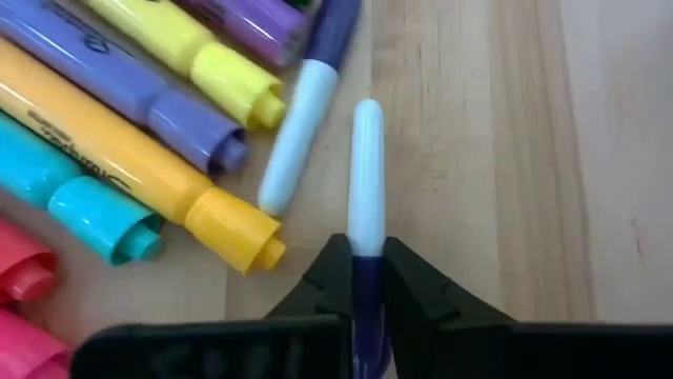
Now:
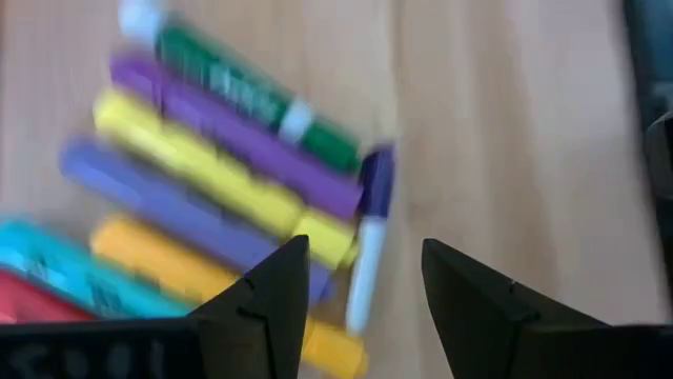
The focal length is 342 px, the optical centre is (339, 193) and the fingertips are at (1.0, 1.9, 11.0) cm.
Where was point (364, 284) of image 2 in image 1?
[289, 154]
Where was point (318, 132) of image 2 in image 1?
out of view
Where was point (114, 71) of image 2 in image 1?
out of view
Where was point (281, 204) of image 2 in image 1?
[181, 23]
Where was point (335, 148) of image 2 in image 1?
out of view
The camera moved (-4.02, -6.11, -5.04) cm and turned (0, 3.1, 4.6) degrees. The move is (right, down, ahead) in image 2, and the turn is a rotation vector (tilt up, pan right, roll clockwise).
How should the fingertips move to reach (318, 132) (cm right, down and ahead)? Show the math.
Match in image 1: out of view, so can't triangulate
Estimated depth ≈ 15.6 cm
Right of the camera = (x − centre x) × depth ÷ focal length = (318 − 339) × 15.6 ÷ 342 = -1.0 cm
Down from the camera = (y − centre y) × depth ÷ focal length = (132 − 193) × 15.6 ÷ 342 = -2.8 cm
From the fingertips = (right, down, depth) − fingertips = (-1.0, -2.8, 15.6) − (1.0, 1.9, 11.0) = (-2.0, -4.7, 4.6) cm
Would closing now pinch that exact spot? no
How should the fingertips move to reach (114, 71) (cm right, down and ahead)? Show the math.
Match in image 1: out of view, so can't triangulate
Estimated depth ≈ 14.5 cm
Right of the camera ≈ -9.7 cm
Down from the camera ≈ -5.2 cm
From the fingertips = (right, down, depth) − fingertips = (-9.7, -5.2, 14.5) − (1.0, 1.9, 11.0) = (-10.7, -7.1, 3.5) cm
Would closing now pinch that exact spot? no
